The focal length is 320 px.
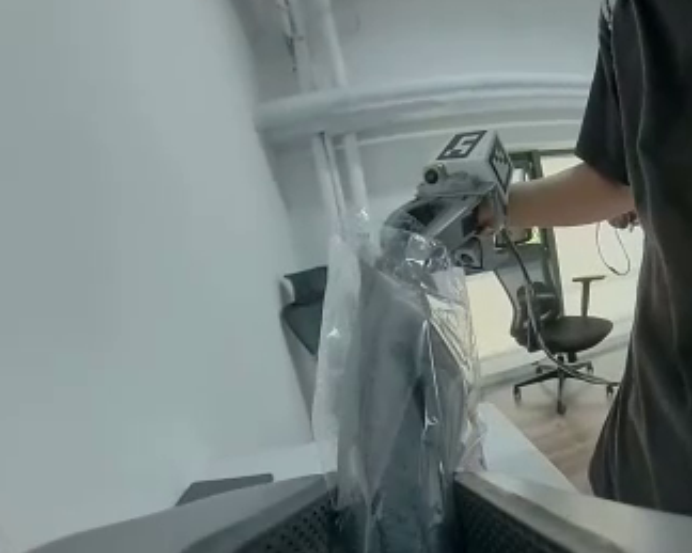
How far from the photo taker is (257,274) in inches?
51.24

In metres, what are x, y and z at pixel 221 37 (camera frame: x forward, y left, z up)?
(1.276, 0.577, 1.066)

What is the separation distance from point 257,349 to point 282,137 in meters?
1.447

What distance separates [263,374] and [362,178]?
1.486 m

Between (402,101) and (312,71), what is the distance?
63.3 cm

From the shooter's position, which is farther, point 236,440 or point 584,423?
point 584,423

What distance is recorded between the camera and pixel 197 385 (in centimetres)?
63.9

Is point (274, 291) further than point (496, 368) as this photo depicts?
No

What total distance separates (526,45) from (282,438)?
9.399 feet

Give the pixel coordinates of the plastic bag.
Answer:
(438, 351)

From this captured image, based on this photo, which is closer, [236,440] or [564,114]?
[236,440]

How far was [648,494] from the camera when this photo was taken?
14.4cm

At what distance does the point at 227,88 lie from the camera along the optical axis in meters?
1.305

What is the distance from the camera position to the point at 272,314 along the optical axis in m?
1.391

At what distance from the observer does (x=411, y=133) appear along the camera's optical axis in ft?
7.229

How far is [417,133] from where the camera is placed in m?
2.206

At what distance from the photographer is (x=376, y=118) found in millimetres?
1942

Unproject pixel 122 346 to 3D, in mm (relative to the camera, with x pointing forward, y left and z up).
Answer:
(450, 346, -99)
